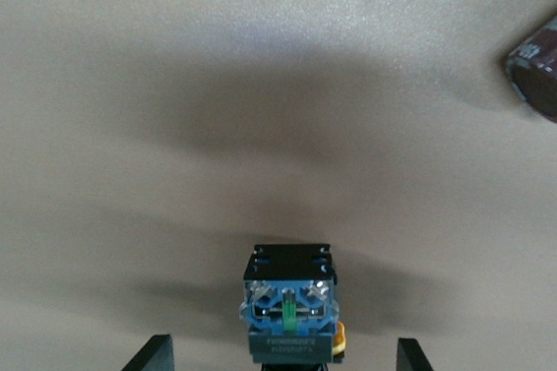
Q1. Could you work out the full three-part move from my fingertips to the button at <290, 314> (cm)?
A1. 0.2 to the right, 2.2 up and 2.0 back

